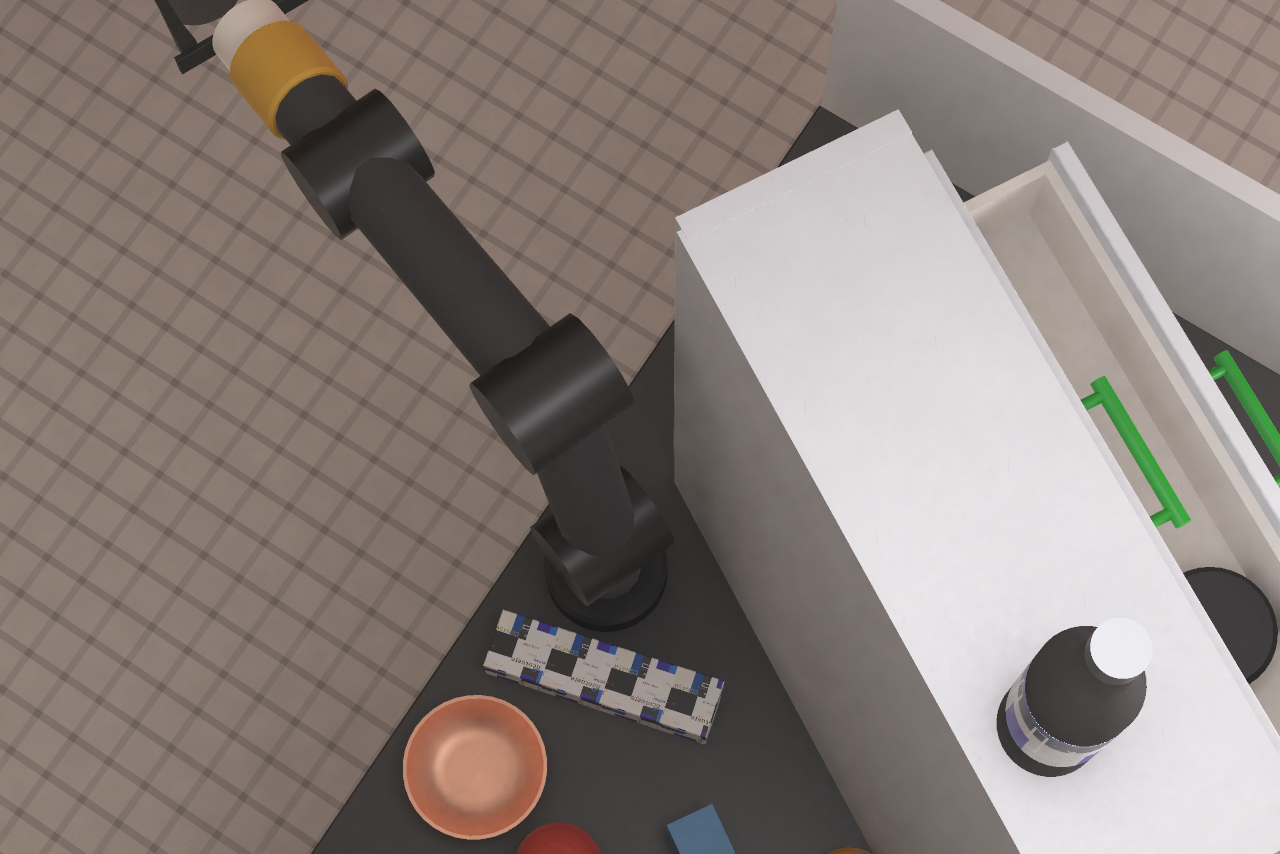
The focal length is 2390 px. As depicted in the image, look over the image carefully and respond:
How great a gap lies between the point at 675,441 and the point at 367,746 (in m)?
0.914

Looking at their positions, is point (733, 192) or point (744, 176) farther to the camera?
point (744, 176)

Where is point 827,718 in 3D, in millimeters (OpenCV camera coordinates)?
(144, 223, 1830)

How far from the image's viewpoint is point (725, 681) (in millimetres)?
1985

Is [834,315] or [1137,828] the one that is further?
[834,315]

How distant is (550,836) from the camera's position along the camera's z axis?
1892 millimetres

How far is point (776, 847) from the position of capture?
1.947 metres

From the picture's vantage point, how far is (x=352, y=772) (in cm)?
267.7

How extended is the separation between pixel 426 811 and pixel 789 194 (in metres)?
0.704

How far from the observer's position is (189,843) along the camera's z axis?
265.7 cm

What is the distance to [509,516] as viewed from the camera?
2.757 m

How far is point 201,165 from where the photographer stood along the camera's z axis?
9.464 feet

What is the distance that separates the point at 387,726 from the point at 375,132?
1.106 meters

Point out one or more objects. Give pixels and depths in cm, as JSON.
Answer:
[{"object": "bottle", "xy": [1075, 696], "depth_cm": 120.8}]

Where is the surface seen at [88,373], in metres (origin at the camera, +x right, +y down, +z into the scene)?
(-0.650, -0.063, 2.812)

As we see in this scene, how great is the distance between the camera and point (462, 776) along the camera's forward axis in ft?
6.436

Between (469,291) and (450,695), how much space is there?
0.452 metres

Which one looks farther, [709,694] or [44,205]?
[44,205]
